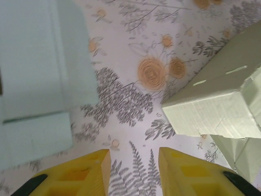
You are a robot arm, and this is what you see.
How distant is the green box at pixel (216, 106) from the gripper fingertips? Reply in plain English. The green box at pixel (216, 106) is located 78 mm from the end effector's fingertips.
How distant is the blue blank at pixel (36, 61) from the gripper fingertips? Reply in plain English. The blue blank at pixel (36, 61) is located 99 mm from the end effector's fingertips.
